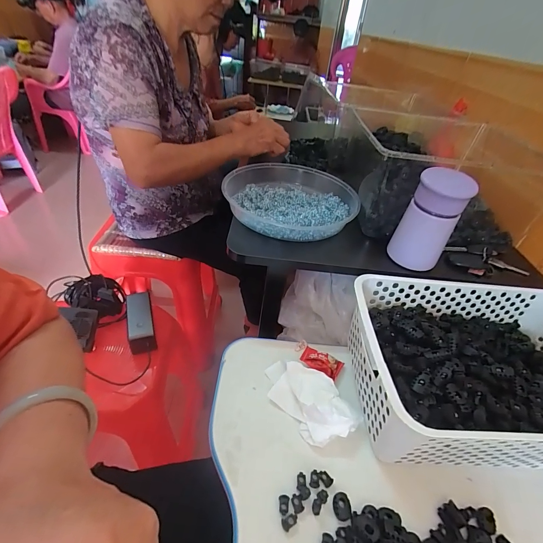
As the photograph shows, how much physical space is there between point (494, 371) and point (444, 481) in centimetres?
13.5

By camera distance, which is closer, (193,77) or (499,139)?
(499,139)

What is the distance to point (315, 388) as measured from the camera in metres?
0.384

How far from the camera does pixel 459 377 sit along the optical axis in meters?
0.330

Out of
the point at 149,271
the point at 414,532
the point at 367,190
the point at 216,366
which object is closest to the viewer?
the point at 414,532

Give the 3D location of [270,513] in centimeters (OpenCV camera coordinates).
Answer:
(-0.1, 23.2, 29.5)

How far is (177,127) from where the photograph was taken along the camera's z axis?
72.7 cm

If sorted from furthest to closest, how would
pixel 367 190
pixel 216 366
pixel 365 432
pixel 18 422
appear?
1. pixel 216 366
2. pixel 367 190
3. pixel 365 432
4. pixel 18 422

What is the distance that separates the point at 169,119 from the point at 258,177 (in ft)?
0.852

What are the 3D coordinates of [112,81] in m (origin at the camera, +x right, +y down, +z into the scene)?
(-0.299, -0.358, 0.581)

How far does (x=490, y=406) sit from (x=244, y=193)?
0.473m

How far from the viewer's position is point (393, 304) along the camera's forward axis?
1.441 feet

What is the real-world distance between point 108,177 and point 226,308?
0.768 metres

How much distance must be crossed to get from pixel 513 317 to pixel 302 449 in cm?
38.2

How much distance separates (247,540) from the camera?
28.0 cm

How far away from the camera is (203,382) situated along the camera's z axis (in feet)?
3.472

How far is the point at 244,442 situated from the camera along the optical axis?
1.117 ft

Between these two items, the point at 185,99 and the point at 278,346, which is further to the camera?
the point at 185,99

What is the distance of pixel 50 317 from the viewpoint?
11.84 inches

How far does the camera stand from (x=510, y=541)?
0.977 feet

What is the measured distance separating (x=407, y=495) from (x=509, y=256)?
1.429 ft

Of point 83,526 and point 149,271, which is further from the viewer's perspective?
point 149,271

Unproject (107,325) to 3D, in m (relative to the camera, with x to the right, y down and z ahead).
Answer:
(-0.359, 0.119, 0.672)
